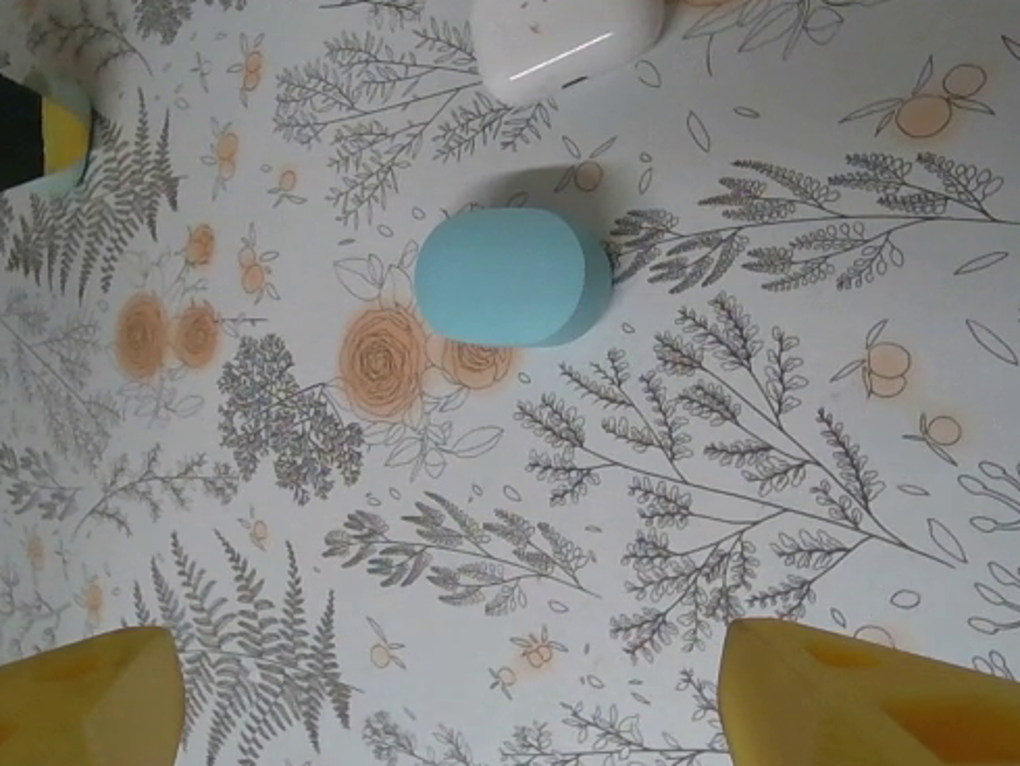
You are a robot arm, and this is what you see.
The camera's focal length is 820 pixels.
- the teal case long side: 0.061 meters.
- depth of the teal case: 0.233 meters.
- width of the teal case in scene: 0.040 meters.
